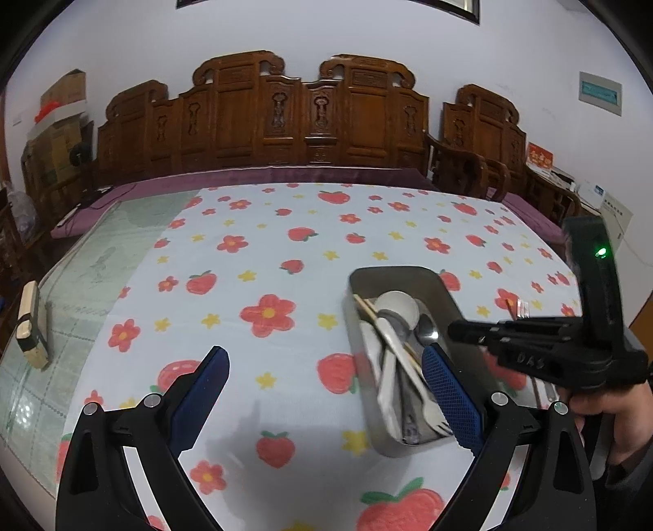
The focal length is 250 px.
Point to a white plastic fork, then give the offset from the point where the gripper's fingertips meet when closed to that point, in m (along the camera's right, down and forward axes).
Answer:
[408,368], offset (0.084, 0.057, 0.102)

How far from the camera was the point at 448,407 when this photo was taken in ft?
0.266

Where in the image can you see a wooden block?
(31,323)

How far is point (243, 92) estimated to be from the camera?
1.007m

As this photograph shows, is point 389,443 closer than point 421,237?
Yes

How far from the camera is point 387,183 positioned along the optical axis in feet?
3.399

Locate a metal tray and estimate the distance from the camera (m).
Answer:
(440, 288), 0.292 m

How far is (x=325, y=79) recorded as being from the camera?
1.013 meters

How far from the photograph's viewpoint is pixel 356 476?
16.8 centimetres

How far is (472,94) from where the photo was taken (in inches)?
39.78

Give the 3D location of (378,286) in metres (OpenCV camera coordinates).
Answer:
(0.067, 0.011, 0.316)

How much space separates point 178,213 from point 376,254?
0.478 m

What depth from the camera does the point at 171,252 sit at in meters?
0.401

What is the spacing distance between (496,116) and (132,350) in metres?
1.925

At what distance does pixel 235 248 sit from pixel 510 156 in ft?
5.758

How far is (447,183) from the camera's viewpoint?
98.8 cm

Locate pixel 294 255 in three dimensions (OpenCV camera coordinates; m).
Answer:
(-0.051, -0.036, 0.408)

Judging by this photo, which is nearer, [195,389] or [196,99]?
[195,389]

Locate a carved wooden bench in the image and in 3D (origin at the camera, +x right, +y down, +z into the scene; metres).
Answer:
(302, 119), at (-0.121, -0.820, 1.108)

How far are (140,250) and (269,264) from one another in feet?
0.946

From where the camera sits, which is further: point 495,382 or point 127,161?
point 127,161
